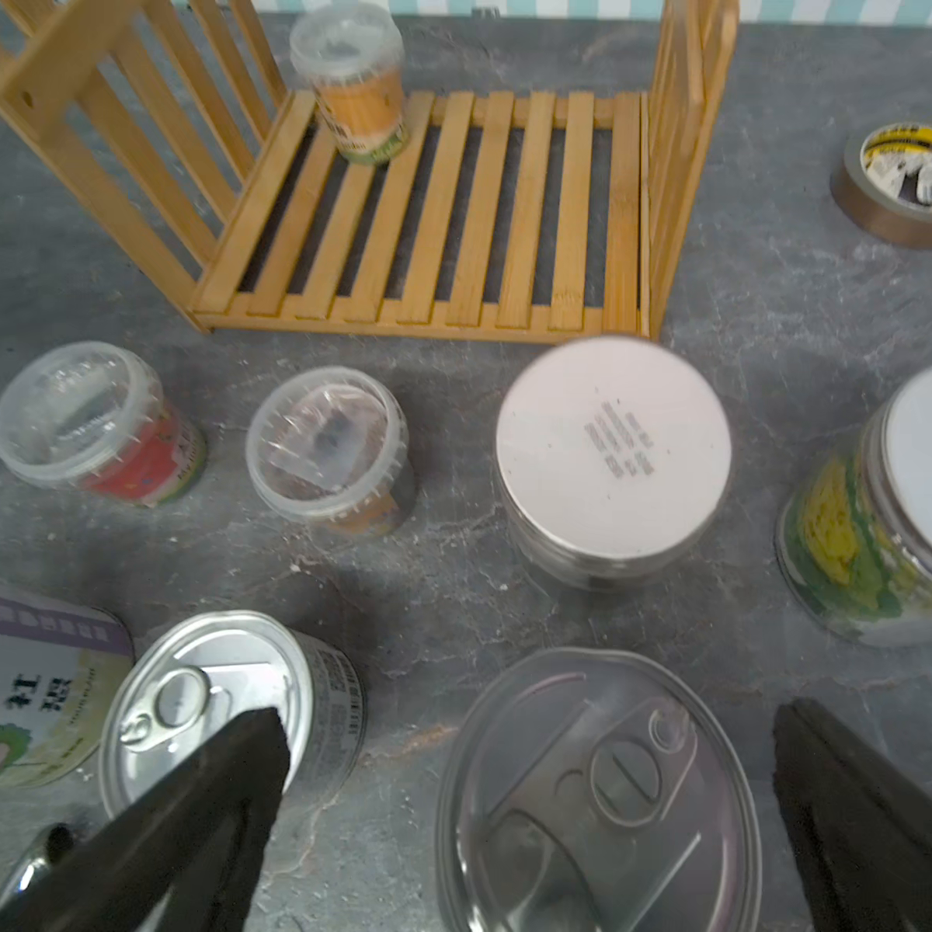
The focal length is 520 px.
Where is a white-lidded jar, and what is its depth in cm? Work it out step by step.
Location: (613, 429)
Endpoints: (499, 479), (731, 444)
Span in pixels = √((731 − 499)² + (479 − 444)²) = 235 px
True span ≈ 8.3 cm
Distance from the camera = focal length × true span / span in pixels = 520 × 8.3 / 235 = 18.4 cm
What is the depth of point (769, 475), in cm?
28.6
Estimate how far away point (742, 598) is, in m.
0.259
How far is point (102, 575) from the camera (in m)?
0.278
